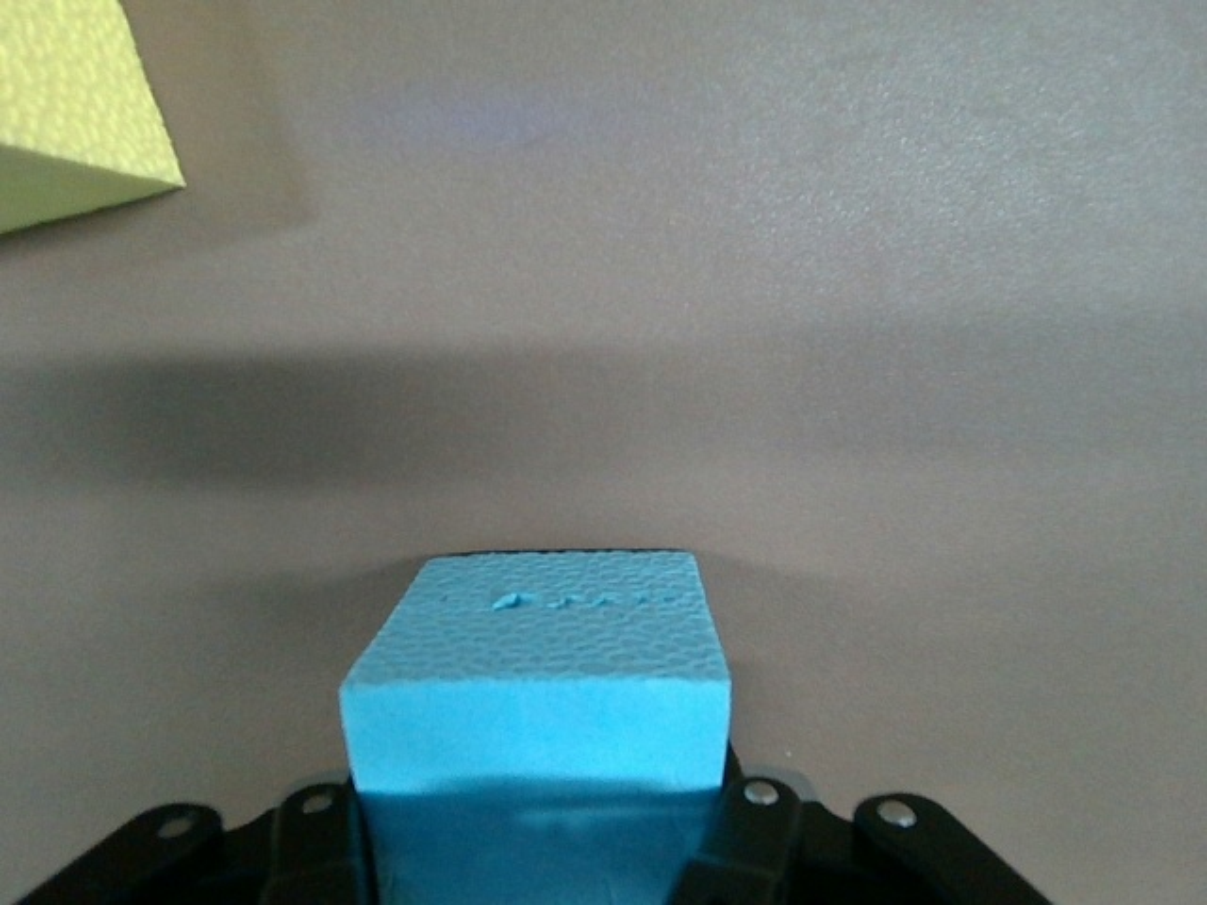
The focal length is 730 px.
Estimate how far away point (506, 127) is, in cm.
15.0
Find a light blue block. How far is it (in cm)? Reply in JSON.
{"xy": [521, 670], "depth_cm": 11.1}
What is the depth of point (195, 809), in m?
0.109
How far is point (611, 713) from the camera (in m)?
0.110
